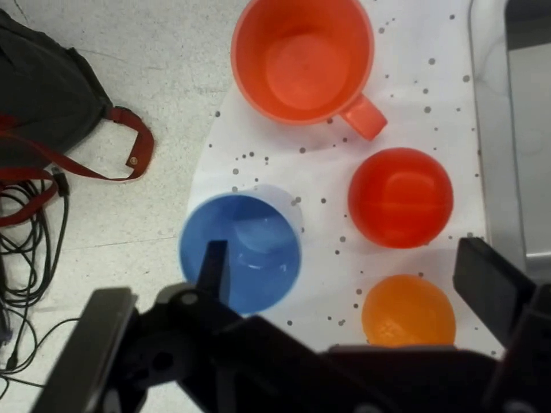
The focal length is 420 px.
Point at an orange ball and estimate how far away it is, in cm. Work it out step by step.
Location: (408, 312)
Edges: (362, 311), (452, 308)
Apparent size = sqrt((452 - 362)^2 + (311 - 308)^2) = 90 px
Actual size: about 4.0 cm
Depth = focal length * actual size / apparent size = 420 * 4.0 / 90 = 18.7 cm
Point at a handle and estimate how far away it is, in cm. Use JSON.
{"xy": [365, 118], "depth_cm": 17.7}
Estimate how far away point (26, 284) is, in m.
0.90
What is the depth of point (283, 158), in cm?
21.7
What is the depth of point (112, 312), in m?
0.10
